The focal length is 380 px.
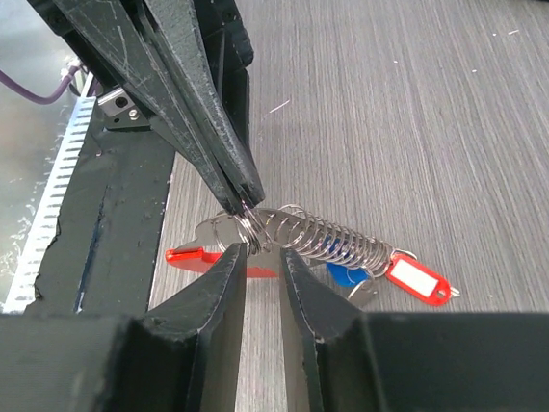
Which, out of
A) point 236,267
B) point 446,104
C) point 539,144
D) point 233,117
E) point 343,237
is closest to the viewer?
point 236,267

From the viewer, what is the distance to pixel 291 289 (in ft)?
0.323

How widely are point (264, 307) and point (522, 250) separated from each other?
191 millimetres

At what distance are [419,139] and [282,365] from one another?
0.719ft

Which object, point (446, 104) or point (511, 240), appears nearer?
point (511, 240)

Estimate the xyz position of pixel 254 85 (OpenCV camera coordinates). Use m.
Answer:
(-0.021, -0.125, 0.391)

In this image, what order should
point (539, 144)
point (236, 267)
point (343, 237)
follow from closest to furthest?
point (236, 267)
point (343, 237)
point (539, 144)

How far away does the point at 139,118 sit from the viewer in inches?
14.90

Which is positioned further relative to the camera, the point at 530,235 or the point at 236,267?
the point at 530,235

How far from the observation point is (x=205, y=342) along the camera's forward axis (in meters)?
0.062

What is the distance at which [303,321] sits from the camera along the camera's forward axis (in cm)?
7.6

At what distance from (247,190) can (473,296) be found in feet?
0.678

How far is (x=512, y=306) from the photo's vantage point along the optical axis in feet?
0.834

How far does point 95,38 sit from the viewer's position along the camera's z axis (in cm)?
12.3

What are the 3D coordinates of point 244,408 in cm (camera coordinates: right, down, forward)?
(-2.0, 13.4, 24.6)

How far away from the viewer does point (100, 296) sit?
298 mm

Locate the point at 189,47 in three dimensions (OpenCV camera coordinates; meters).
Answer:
(-0.028, -0.053, 0.125)

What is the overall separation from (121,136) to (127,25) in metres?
0.277

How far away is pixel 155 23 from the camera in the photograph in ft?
0.408

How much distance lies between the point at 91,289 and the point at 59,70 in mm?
297

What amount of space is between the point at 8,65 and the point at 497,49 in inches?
22.12

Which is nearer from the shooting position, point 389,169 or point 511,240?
point 511,240

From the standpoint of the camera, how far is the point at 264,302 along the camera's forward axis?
0.279 m
